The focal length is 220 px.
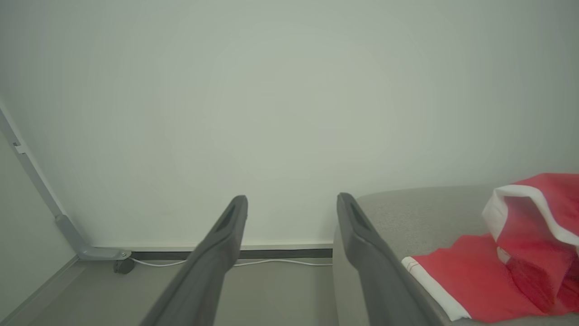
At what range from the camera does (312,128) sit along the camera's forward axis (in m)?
0.604

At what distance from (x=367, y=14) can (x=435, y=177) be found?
474mm

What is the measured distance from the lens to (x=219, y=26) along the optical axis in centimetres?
50.1

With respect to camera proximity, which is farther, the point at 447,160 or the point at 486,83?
the point at 447,160

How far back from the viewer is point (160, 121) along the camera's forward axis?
62.2 cm

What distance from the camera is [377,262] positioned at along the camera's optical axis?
72 millimetres

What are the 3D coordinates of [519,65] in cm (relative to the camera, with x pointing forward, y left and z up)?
(48.2, -53.2, 26.3)

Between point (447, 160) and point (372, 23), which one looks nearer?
point (372, 23)

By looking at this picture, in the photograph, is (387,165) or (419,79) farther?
(387,165)

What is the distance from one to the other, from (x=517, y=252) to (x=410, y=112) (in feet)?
1.418

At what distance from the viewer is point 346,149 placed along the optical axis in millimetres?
627

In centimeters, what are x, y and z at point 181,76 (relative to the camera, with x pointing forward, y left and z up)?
(56.1, 27.0, 26.2)

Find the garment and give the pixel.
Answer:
(511, 267)

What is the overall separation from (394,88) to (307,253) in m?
0.593

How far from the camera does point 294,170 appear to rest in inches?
26.32

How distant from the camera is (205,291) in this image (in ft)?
0.217

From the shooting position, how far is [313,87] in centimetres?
55.4

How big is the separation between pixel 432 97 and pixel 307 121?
313 millimetres
